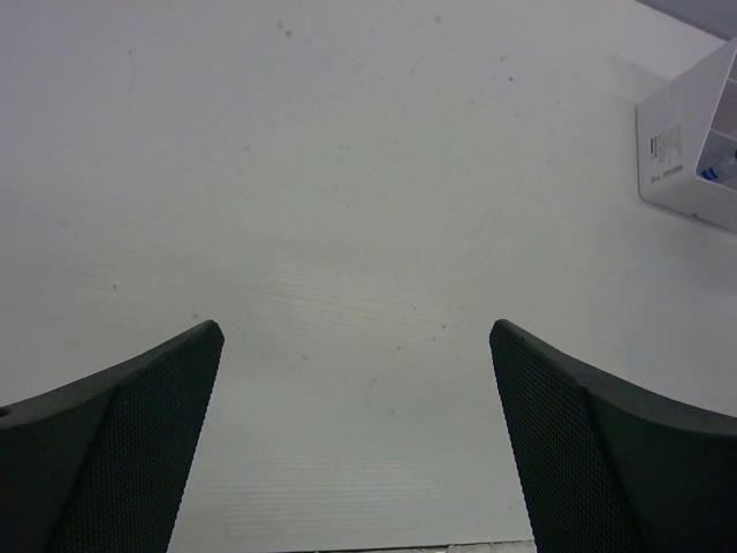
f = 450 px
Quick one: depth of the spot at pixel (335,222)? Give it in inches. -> 16 in
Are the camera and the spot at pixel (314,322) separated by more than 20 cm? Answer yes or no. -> Yes
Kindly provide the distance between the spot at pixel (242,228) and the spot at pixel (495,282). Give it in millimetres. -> 250 mm
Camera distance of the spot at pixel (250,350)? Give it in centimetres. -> 36 cm
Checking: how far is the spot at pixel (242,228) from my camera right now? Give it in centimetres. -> 38 cm
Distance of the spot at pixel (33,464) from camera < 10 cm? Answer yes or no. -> Yes
